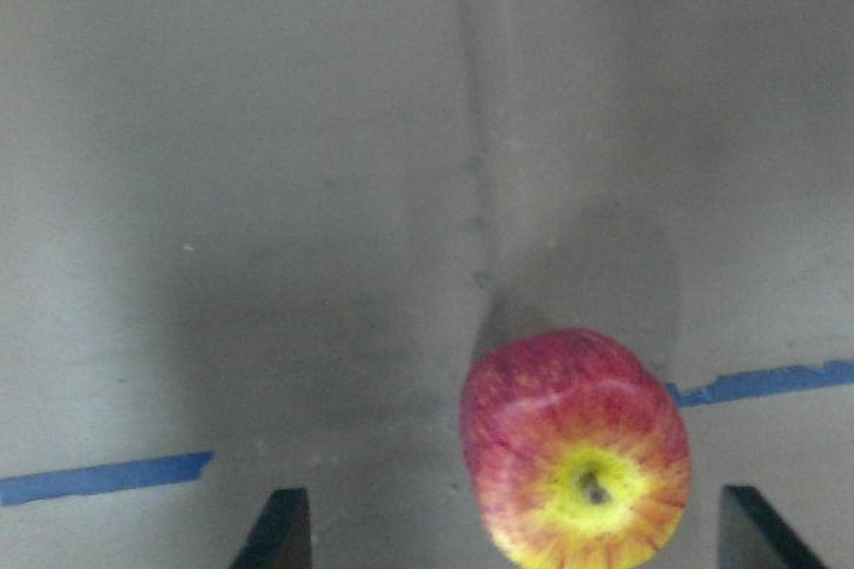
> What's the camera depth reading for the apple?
The range from the camera to the apple is 7.1 inches.
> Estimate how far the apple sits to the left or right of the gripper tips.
In the left-right direction, the apple is displaced from the claw by 0.7 inches right.
